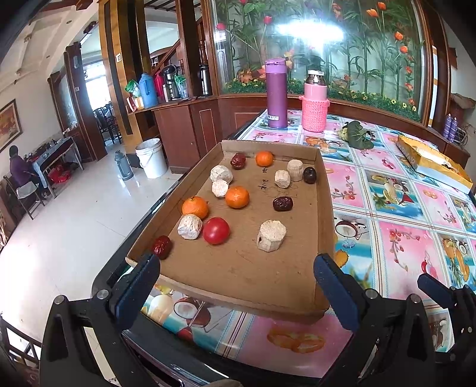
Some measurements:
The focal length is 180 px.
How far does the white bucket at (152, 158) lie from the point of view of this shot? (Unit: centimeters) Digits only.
171.9
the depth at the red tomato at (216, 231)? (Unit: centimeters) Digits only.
20.6
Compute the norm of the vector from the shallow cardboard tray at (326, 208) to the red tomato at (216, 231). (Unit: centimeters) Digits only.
13.9
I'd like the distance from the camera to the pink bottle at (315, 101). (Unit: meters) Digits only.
0.422
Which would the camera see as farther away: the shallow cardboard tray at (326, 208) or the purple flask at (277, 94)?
purple flask
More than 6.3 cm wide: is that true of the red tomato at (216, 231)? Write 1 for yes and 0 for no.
0
